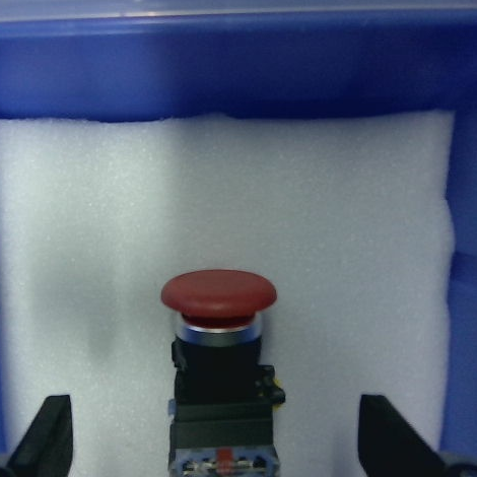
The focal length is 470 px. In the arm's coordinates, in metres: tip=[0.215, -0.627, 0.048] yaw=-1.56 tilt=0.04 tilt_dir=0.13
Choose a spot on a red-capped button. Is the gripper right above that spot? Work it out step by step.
Red-capped button: at (220, 365)
Spot straight below the gripper: (219, 404)
Offset right in the image ≈ 0.000 m
Offset up in the image ≈ 0.016 m
Image right, in the arm's axes = (cos(yaw), sin(yaw)) = (cos(-1.56), sin(-1.56)) = (0.011, -1.000)
Image up, in the arm's axes = (-sin(yaw), cos(yaw)) = (1.000, 0.011)
Move = offset right × image right + offset up × image up = 0.000 × (0.011, -1.000) + 0.016 × (1.000, 0.011) = (0.016, 0.000) m
Target = tip + move = (0.215, -0.627) + (0.016, 0.000) = (0.231, -0.627) m
Length of the move = √(0.016² + 0.000²) = 0.016 m
Lined up (within 0.02 m)? 0.016 < 0.02, so yes
